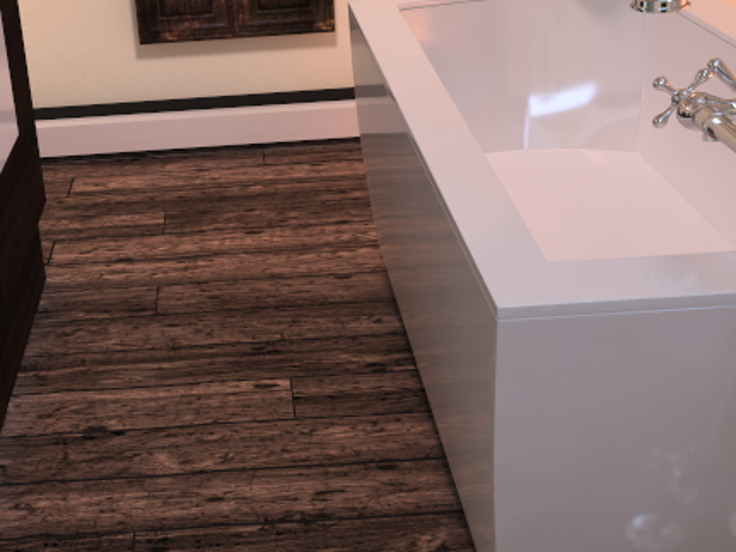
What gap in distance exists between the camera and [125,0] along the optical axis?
4.99 metres

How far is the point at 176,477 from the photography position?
2796 millimetres

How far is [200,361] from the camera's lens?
130 inches

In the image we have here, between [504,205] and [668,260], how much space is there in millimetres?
301

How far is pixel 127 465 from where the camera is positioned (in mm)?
2847

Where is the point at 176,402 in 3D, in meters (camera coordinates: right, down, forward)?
(-0.40, 0.26, 3.11)

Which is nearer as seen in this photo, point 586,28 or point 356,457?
point 356,457

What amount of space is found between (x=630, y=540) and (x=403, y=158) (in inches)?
35.1

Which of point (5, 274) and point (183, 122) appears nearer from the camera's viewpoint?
point (5, 274)

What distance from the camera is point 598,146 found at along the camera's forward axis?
146 inches

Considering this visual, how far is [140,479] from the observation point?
2793 mm

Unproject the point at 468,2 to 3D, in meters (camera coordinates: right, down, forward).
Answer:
(0.24, -0.65, 3.69)

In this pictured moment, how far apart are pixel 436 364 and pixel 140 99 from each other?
286cm

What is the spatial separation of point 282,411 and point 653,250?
794 millimetres

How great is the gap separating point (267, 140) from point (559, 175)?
1.63 m

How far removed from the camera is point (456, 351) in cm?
216

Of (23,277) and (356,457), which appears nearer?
(356,457)

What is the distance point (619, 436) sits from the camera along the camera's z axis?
74.1 inches

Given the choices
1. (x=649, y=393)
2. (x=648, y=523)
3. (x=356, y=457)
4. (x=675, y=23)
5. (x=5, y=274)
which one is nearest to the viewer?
(x=649, y=393)

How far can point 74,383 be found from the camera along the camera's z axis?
10.6 ft

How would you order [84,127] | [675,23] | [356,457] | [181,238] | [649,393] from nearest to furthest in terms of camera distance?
[649,393] < [356,457] < [675,23] < [181,238] < [84,127]

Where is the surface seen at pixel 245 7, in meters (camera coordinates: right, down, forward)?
(-0.40, -0.87, 4.97)

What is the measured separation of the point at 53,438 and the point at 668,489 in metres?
1.43
